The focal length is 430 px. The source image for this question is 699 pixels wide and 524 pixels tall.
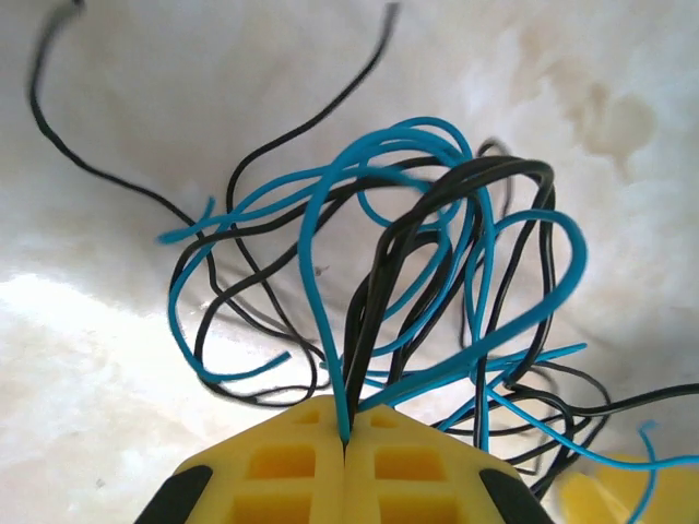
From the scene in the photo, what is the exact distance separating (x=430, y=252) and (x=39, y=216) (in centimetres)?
11.6

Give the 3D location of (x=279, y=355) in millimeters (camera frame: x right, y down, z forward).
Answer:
(-21, 30, 142)

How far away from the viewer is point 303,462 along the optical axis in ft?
0.238

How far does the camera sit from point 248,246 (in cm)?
12.8

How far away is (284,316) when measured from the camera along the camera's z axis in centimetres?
13.9

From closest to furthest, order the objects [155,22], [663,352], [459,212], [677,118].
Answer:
1. [155,22]
2. [459,212]
3. [677,118]
4. [663,352]

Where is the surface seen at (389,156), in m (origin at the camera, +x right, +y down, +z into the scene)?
(0.015, -0.034, 0.133)

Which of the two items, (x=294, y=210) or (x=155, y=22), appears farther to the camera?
(x=294, y=210)

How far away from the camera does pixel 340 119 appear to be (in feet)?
0.412

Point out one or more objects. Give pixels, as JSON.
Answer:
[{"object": "cables", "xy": [437, 218]}]

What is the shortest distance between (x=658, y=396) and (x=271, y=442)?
23.3cm

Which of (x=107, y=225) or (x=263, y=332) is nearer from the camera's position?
(x=107, y=225)

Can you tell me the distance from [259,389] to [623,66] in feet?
0.567

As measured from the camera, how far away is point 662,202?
18.3 centimetres

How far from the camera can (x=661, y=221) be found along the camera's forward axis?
18.6cm

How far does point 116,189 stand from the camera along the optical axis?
111 mm

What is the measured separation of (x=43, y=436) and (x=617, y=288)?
0.734ft

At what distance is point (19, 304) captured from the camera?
0.112 meters
